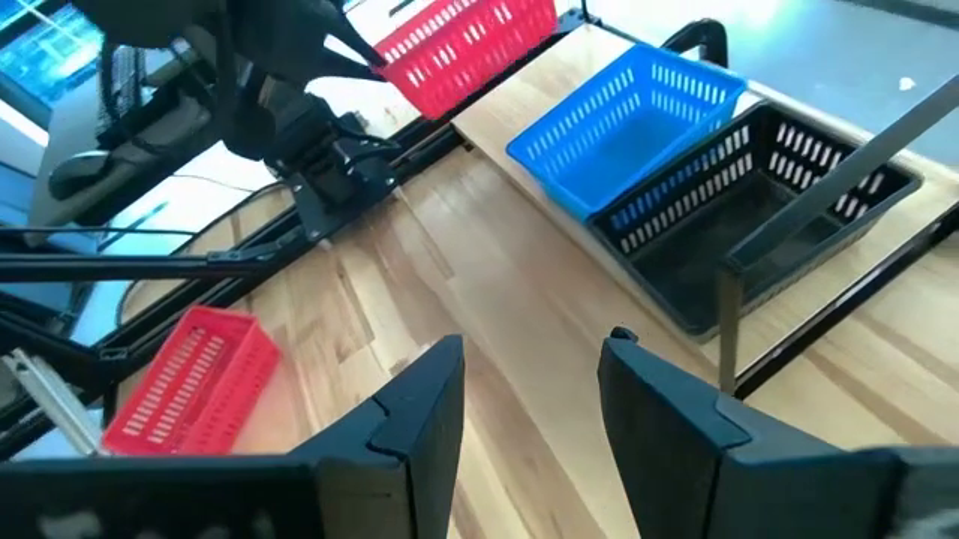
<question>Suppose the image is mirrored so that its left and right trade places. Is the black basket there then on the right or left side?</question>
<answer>left</answer>
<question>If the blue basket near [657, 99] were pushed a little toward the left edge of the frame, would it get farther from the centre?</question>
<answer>no</answer>
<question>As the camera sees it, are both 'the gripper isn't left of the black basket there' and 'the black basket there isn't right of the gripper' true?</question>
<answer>no</answer>
